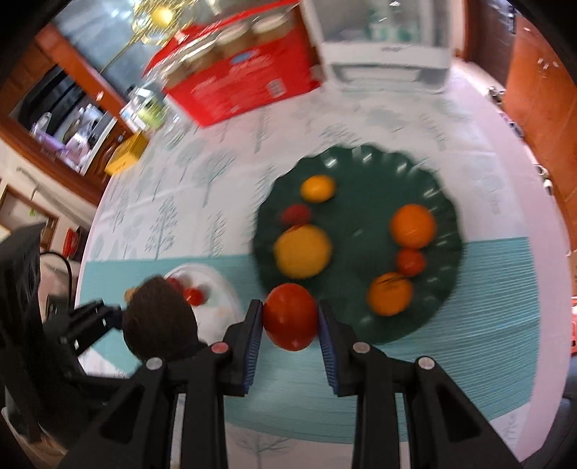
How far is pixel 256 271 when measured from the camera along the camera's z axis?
0.789 feet

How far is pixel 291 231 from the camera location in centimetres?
21.7

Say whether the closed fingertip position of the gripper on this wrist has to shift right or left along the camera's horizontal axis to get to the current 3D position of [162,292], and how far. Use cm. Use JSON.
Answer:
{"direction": "left", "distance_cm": 9.1}

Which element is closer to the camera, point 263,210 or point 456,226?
point 456,226

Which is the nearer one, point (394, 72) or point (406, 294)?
point (406, 294)

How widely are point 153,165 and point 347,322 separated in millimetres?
569

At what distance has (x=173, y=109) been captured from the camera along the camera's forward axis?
43.6 centimetres

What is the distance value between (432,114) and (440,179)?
0.153m

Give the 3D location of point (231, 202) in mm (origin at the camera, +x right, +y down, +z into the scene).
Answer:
(-88, -69, 323)

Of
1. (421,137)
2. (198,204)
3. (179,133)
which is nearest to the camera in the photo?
(421,137)

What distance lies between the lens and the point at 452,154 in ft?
0.782

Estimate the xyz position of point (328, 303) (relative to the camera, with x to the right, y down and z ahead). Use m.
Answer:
(0.021, 0.030, 0.114)

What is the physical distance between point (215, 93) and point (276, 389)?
1.647ft

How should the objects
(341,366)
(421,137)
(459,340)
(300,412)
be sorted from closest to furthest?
1. (341,366)
2. (459,340)
3. (300,412)
4. (421,137)

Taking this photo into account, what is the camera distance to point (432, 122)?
10.46 inches

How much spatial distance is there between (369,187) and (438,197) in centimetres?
8.7

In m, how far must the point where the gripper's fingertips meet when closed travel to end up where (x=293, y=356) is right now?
0.124

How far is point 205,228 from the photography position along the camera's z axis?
0.322 m

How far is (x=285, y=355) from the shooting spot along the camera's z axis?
0.224 metres

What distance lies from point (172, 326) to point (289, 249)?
0.417 feet

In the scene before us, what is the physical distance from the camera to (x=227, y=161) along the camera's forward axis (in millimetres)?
362

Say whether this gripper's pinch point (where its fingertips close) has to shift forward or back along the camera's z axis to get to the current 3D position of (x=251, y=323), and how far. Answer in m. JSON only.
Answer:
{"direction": "back", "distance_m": 0.031}

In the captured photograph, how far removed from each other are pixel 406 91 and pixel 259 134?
30.7cm

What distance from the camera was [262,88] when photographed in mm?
348

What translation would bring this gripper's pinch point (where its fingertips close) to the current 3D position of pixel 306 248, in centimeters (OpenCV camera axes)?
(1.5, -3.6, 7.7)

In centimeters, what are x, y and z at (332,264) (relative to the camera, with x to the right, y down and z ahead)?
(4.7, 1.8, 23.6)

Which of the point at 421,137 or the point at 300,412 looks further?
the point at 421,137
